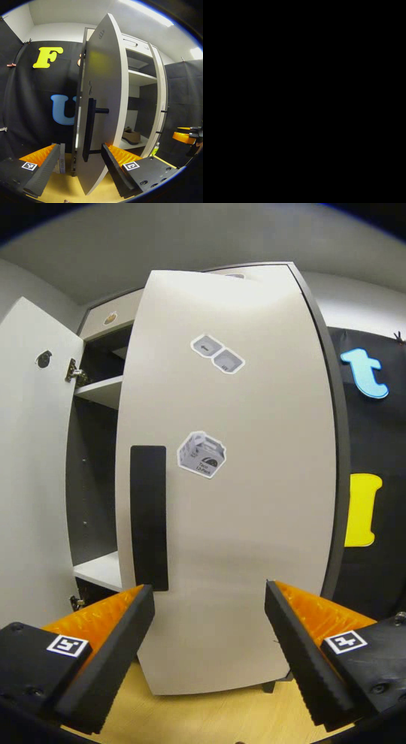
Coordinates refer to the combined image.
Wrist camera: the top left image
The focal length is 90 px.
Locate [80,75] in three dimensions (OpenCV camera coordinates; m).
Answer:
(-0.091, -0.139, 0.391)

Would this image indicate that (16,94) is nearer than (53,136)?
Yes

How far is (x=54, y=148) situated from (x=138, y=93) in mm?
766

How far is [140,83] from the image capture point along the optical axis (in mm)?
660

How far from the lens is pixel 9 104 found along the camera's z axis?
546 mm

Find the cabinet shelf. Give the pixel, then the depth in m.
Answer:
(126,144), 0.465 m

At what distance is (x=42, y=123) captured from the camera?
755mm

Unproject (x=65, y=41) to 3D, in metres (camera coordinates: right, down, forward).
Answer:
(-0.400, -0.874, 0.833)

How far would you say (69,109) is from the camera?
0.873m

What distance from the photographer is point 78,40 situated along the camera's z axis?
2.981ft

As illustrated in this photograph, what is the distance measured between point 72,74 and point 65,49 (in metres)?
0.395

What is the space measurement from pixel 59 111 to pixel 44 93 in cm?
26.6

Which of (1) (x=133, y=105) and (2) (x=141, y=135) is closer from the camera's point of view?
(2) (x=141, y=135)

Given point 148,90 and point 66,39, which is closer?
point 148,90

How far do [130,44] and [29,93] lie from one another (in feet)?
3.293

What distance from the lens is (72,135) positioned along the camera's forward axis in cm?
88.9

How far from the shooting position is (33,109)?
709mm

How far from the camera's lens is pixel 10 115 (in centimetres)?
54.7
